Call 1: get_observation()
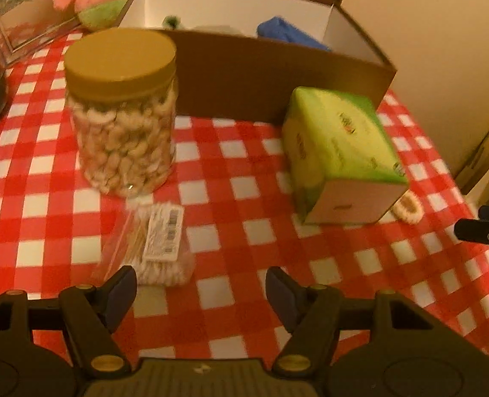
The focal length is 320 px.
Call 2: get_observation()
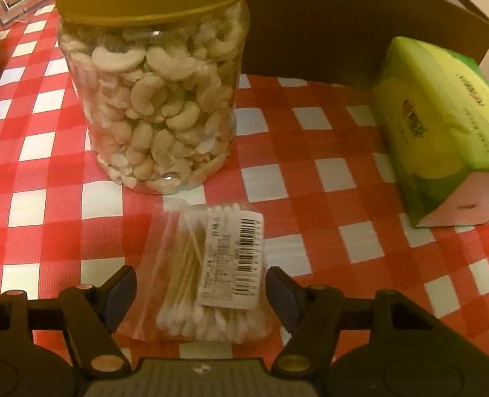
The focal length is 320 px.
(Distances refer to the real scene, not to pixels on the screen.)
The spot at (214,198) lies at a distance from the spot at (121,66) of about 109 mm.
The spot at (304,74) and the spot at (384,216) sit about 147 mm from each other.
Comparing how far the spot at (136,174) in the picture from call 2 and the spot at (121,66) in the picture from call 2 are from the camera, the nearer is the spot at (121,66) in the picture from call 2.
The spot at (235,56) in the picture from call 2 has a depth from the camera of 153 mm.
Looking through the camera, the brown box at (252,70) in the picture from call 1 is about 338 mm away.
